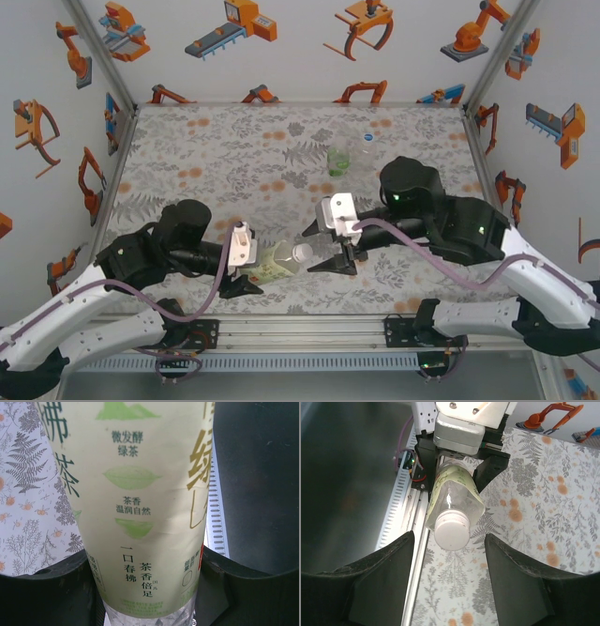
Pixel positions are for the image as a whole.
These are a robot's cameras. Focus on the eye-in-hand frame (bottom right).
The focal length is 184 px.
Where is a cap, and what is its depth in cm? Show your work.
Location: (451, 532)
Edges: (452, 509), (452, 550)
Size in the image = 550 - 509 = 41 px
Physical size ~ 3.5 cm
Depth = focal length * physical size / size in the image = 184 * 3.5 / 41 = 15.7 cm
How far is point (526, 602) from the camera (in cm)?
6.5
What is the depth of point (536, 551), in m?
0.554
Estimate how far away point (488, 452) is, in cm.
22.2
